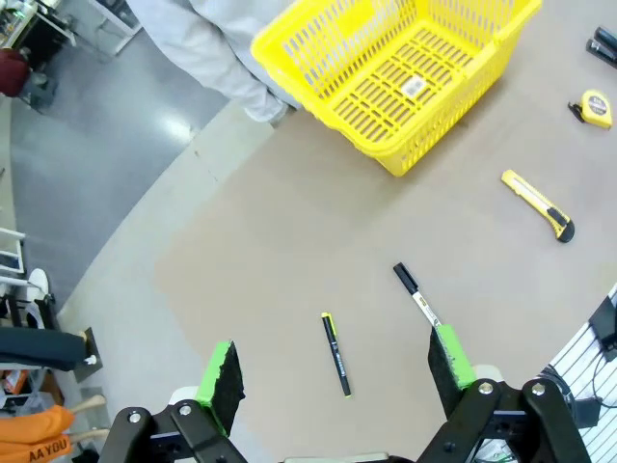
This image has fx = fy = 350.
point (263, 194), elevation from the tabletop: 0 inches
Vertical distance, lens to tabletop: 21 inches
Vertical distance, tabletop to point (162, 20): 9 inches
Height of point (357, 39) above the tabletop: 3 inches
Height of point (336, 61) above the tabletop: 3 inches
